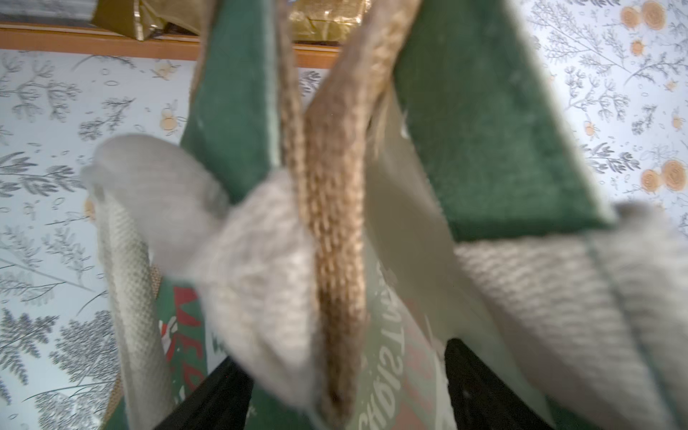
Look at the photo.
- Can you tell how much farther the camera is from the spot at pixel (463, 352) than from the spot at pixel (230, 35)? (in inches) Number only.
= 1.0
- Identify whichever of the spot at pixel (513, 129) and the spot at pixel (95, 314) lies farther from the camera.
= spot at pixel (95, 314)
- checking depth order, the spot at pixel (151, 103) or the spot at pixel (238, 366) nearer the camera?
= spot at pixel (238, 366)
